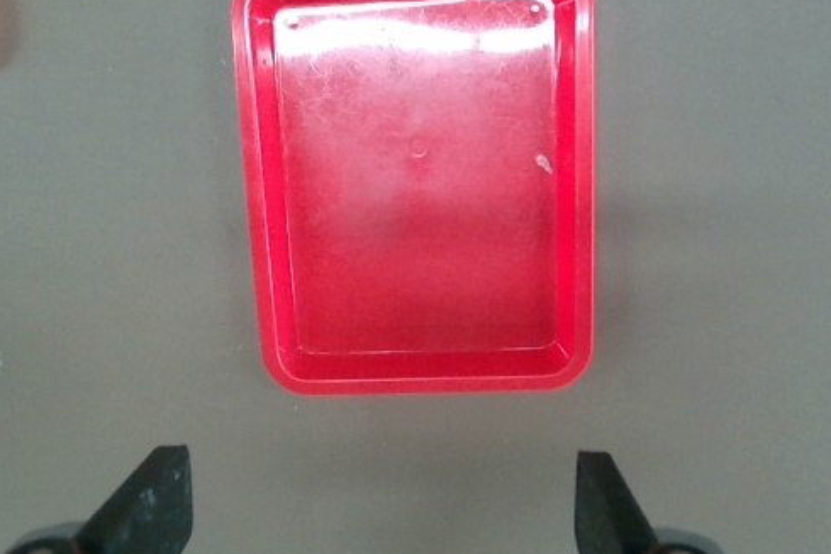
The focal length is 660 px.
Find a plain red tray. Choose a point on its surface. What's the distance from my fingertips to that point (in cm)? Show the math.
Where the fingertips would meet: pixel (390, 465), depth ≈ 16.4 cm
Plain red tray: pixel (416, 92), depth ≈ 51.1 cm
Forward = object depth - fingertip depth = 51.1 - 16.4 = 34.7 cm
Right of the fingertips ≈ -0.2 cm
Down from the fingertips ≈ -16.4 cm
Distance = √(forward² + right² + down²) = √(34.7² + (-0.2)² + (-16.4)²) = 38.4 cm
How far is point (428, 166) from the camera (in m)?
0.522
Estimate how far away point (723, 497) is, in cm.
56.4
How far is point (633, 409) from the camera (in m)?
0.553
